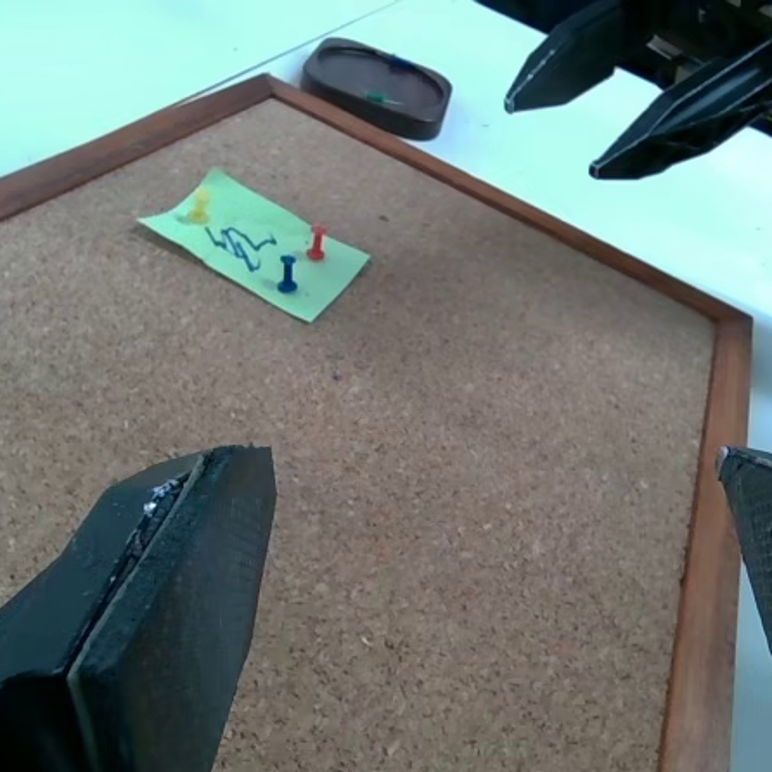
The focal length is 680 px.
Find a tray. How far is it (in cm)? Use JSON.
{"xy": [374, 85], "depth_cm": 41.2}
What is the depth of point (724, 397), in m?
0.29
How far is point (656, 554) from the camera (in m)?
0.22
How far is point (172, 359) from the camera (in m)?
0.22
